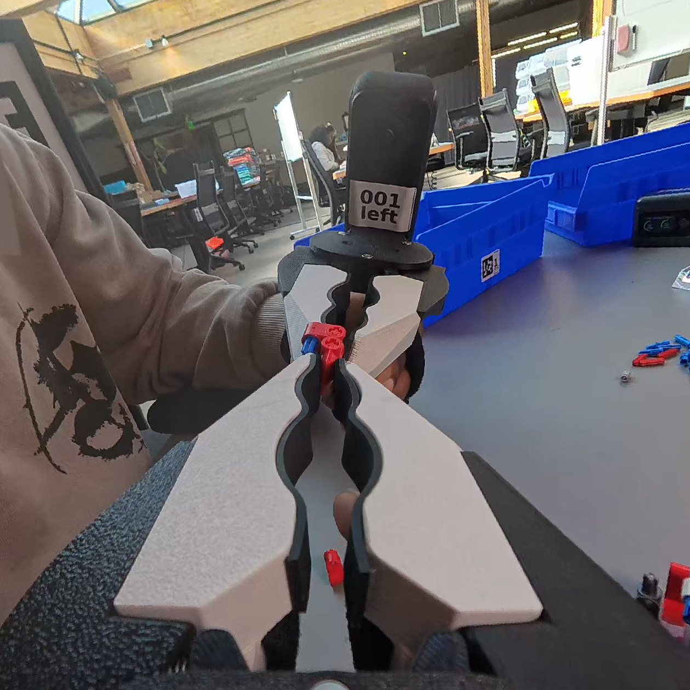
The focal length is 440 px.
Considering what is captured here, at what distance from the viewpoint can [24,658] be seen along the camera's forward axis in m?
0.052

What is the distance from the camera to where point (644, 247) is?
1.926 ft

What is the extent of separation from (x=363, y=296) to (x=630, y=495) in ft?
0.587

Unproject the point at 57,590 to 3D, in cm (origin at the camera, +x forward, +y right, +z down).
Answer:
(6.0, -4.3, 3.7)

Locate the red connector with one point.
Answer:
[326, 343]

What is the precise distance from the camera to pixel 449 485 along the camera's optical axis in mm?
83

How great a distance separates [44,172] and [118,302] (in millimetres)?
107

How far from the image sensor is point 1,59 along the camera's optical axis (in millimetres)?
666

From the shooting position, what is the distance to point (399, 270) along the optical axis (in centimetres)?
25.1

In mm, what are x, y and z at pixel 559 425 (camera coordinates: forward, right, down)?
(297, 144, 57)

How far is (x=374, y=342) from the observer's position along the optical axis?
17.9 centimetres

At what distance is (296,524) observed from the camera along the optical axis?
0.239 ft

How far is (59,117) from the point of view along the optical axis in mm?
721

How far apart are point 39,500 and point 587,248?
0.673 meters
